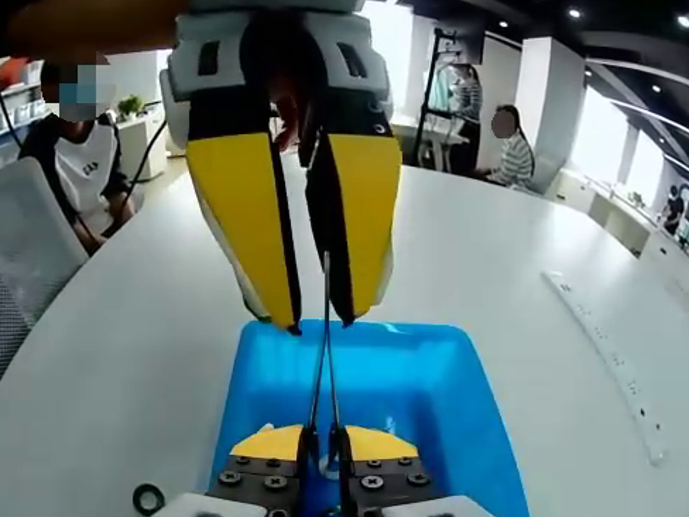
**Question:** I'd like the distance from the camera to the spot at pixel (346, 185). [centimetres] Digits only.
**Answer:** 7.2

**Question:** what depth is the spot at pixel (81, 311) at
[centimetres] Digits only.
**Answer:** 18.7

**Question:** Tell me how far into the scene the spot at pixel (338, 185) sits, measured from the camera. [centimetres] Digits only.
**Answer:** 7.2

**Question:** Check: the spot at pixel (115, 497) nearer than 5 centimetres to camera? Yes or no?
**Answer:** No.

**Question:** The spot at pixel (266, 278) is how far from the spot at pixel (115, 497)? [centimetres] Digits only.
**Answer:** 15.5

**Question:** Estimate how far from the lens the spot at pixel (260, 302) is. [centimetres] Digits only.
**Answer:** 6.6

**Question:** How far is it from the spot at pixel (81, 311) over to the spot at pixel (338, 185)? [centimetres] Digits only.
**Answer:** 26.7

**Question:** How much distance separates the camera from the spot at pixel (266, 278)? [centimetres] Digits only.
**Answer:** 6.5

